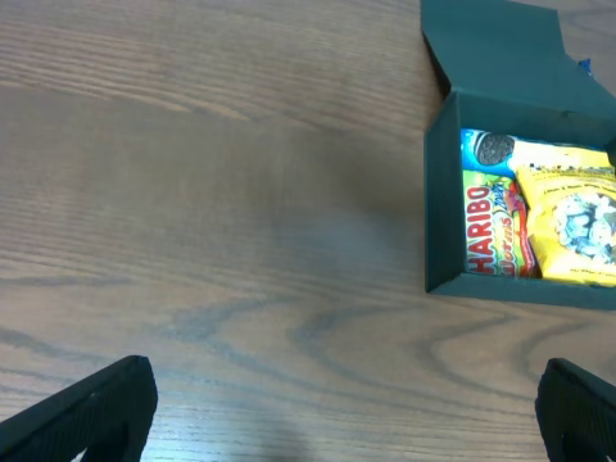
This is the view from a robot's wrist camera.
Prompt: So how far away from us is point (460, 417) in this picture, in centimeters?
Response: 35.8 cm

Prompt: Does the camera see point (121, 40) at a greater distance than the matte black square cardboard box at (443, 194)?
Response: Yes

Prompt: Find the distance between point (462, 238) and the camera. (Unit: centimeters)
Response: 34.1 cm

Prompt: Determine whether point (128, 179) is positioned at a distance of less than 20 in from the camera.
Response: Yes

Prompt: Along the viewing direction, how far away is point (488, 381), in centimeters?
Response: 37.1 cm

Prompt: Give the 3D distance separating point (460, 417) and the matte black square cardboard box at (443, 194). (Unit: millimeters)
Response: 203 mm

